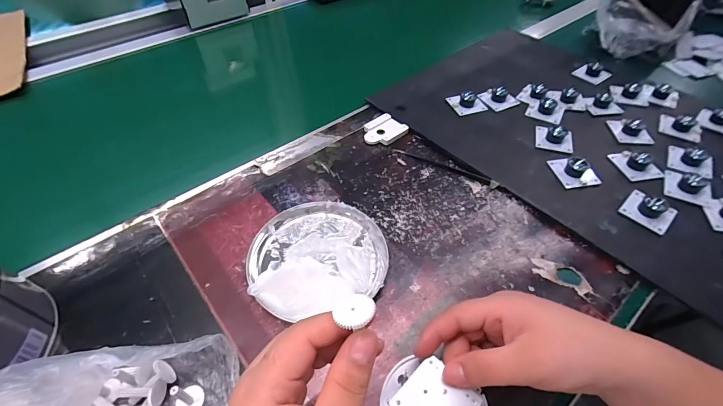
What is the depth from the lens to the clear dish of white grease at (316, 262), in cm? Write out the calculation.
Edges: (246, 262), (389, 262)
Actual size across the view ≈ 13.4 cm
Size in the image = 389 - 246 = 143 px
Focal length ≈ 350 px
Depth = focal length * actual size / size in the image = 350 * 13.4 / 143 = 32.8 cm
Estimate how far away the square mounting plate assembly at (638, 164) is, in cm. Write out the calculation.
Edges: (607, 155), (663, 176)
Actual size across the view ≈ 7.0 cm
Size in the image = sqrt((663 - 607)^2 + (176 - 155)^2) = 60 px
Depth = focal length * actual size / size in the image = 350 * 7.0 / 60 = 40.8 cm
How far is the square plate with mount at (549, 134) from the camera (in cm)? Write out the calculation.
Edges: (535, 140), (572, 140)
Actual size across the view ≈ 4.6 cm
Size in the image = 572 - 535 = 37 px
Depth = focal length * actual size / size in the image = 350 * 4.6 / 37 = 43.5 cm
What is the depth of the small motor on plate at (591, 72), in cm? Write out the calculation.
Edges: (570, 73), (612, 75)
Actual size across the view ≈ 6.4 cm
Size in the image = sqrt((612 - 570)^2 + (75 - 73)^2) = 42 px
Depth = focal length * actual size / size in the image = 350 * 6.4 / 42 = 53.3 cm
